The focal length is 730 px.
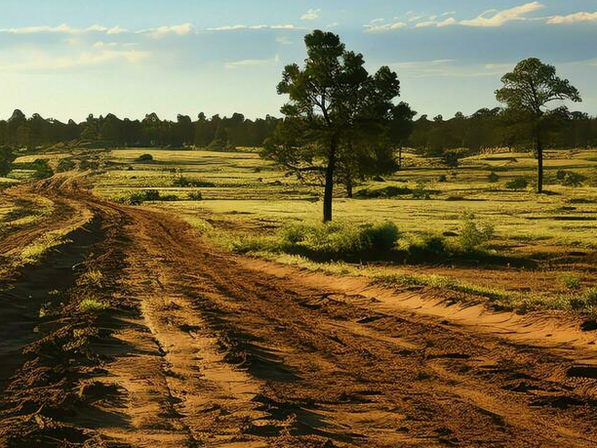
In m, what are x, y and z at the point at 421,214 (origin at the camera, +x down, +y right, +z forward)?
(-0.51, 7.91, 52.87)

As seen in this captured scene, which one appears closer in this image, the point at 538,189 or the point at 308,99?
the point at 308,99

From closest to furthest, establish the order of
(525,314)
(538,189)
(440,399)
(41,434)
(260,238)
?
(41,434), (440,399), (525,314), (260,238), (538,189)

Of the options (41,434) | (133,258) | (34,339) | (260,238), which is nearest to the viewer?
(41,434)

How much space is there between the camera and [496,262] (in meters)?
31.3

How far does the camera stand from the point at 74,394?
10.6 meters

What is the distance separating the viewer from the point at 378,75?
42.5 metres

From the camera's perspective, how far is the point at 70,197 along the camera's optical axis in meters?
67.6

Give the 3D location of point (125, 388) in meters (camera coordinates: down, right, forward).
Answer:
(2.66, -2.77, 11.33)

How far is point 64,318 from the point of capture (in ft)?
54.6

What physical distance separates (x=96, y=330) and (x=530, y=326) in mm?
9461

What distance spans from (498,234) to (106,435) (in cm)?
3363

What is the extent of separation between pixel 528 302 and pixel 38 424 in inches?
547

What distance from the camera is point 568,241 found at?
122 ft

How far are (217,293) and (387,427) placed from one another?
11913 mm

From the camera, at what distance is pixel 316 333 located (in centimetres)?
1669

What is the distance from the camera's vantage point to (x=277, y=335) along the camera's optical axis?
16195mm

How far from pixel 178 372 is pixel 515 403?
5.28 meters

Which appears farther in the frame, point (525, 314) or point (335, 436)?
point (525, 314)

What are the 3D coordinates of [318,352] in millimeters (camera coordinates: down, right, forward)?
(2576, 335, 14797)

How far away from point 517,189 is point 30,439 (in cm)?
7421

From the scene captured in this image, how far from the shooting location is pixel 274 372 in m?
12.9

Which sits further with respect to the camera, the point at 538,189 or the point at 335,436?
the point at 538,189
